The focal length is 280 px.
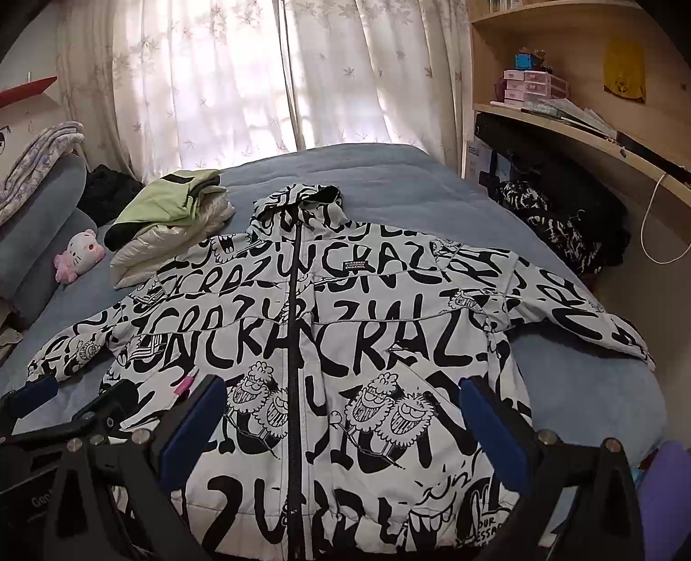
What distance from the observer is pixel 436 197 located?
0.701 metres

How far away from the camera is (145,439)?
0.058 metres

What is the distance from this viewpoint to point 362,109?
1.170 m

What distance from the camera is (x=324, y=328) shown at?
37.6 cm

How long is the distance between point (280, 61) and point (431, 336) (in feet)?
4.467

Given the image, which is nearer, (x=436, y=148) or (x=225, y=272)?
(x=225, y=272)

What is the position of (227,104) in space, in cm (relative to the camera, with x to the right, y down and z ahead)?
(-57.9, -88.0, 109.0)

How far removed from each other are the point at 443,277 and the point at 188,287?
460mm

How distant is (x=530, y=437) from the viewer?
0.200ft

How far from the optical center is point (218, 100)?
1.065 m

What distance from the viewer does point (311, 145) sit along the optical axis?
1305 mm

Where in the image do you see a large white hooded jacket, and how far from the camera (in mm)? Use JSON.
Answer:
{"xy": [365, 338], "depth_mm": 353}

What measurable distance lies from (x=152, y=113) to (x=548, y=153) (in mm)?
1770

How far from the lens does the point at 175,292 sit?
1.535ft

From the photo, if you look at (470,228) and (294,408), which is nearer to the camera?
(294,408)

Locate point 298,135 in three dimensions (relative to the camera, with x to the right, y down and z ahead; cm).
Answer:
(-23.5, -73.6, 125.8)

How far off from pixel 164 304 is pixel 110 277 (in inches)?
14.28

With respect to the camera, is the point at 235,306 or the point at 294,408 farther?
the point at 235,306
